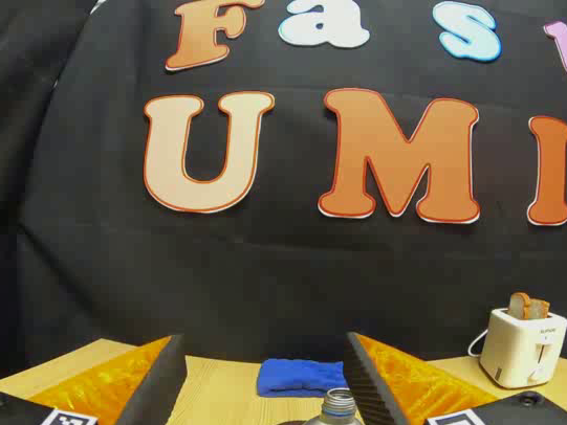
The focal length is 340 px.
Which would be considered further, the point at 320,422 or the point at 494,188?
the point at 494,188

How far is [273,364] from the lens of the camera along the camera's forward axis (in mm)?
624

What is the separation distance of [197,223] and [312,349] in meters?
0.406

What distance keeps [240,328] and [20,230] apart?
0.642 meters

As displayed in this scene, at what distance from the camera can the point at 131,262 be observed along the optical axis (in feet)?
2.273

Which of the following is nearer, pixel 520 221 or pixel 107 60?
pixel 520 221

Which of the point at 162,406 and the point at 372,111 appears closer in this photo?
the point at 162,406

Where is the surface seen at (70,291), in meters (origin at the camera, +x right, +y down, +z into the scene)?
(-0.515, 0.228, 0.681)

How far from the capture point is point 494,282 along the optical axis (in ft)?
2.191

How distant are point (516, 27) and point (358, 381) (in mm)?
1181

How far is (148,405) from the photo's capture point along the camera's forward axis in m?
0.088

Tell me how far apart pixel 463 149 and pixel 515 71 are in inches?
14.51

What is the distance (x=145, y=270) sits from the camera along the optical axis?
0.692 m

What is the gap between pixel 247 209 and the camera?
0.697 m

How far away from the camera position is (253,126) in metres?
0.721

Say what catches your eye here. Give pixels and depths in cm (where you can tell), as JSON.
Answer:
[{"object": "white toaster", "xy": [524, 349]}, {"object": "folded blue cloth", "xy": [300, 376], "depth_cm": 55.5}]

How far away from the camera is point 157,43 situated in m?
0.810

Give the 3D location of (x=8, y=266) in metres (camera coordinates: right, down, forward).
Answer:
(-0.683, 0.166, 0.625)
